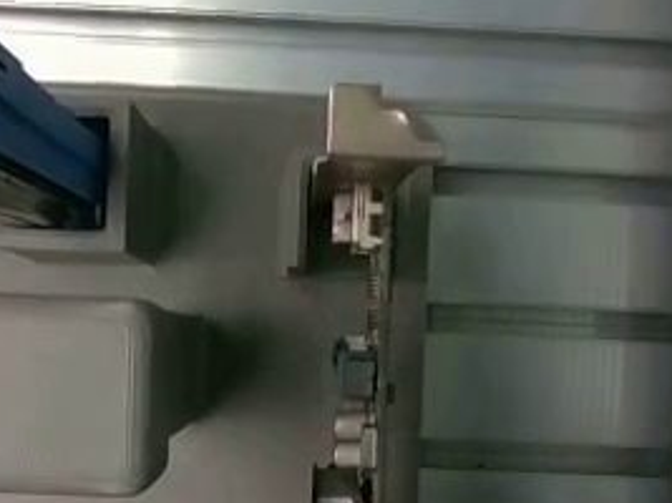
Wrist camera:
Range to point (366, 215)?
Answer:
20.6 cm.
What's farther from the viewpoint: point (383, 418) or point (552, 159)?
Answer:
Point (552, 159) is further away.
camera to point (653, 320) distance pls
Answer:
I'd say 28.6 cm.
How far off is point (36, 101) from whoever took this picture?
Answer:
I'd estimate 19.3 cm.
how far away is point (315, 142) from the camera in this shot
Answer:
28.7 cm, roughly.
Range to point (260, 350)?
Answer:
Looks like 28.1 cm.
